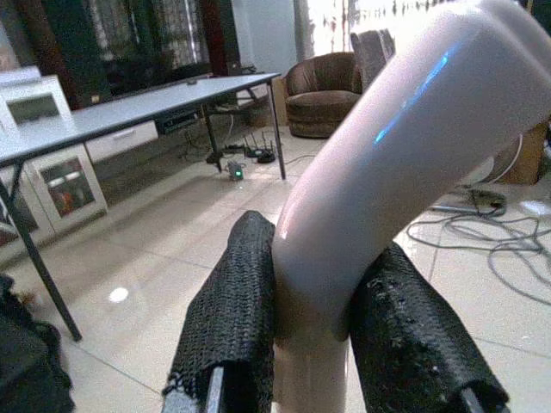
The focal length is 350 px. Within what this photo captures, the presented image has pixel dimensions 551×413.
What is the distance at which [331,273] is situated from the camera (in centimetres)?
7.0

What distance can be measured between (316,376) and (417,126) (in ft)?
0.209

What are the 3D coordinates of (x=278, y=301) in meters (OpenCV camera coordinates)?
(0.001, 0.022, 0.077)

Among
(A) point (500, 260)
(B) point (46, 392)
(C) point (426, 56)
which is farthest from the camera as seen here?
(A) point (500, 260)

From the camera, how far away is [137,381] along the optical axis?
0.978m

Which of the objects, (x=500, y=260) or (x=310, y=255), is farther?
(x=500, y=260)

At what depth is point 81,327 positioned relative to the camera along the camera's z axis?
121.1 cm

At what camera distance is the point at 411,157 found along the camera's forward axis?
0.207 ft

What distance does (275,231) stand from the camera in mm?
82

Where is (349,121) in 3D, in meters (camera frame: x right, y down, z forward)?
(0.015, -0.017, 0.073)

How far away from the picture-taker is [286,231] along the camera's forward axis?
77 mm

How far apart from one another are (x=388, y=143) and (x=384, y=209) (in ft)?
0.041

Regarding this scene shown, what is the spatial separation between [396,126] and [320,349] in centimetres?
5.2

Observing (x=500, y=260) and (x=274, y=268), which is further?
(x=500, y=260)

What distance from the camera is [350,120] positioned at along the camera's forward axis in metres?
0.072

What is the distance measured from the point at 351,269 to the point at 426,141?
28 mm

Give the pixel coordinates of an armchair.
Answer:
(323,82)

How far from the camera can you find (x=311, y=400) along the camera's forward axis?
0.090 m
